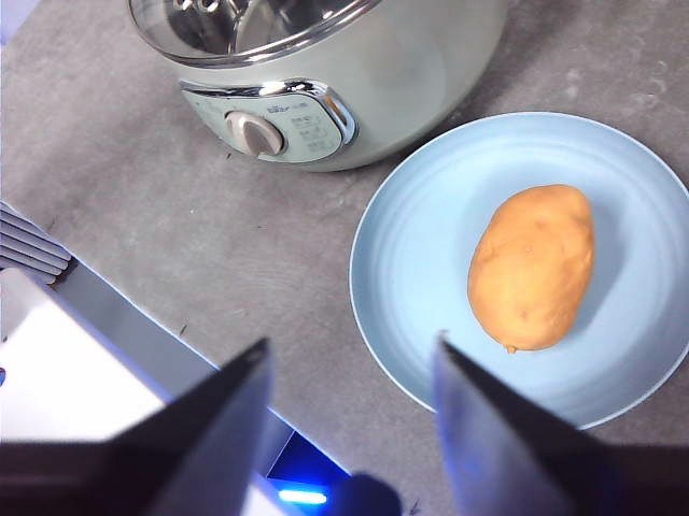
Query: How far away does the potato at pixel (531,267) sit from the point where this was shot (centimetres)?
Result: 24.4 cm
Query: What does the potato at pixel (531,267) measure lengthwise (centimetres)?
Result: 9.3 cm
